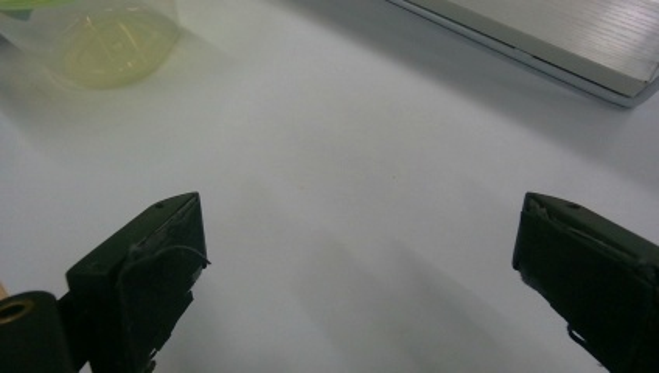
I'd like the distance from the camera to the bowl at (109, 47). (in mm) Roughly 209 mm.
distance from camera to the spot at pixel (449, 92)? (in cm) About 17.9 cm.
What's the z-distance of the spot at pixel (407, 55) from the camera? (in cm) It's roughly 19.5 cm from the lens.
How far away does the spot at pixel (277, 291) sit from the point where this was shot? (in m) Close to 0.130 m.
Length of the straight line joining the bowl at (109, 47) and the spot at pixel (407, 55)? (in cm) About 18.4 cm apart.
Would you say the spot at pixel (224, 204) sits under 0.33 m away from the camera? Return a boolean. true
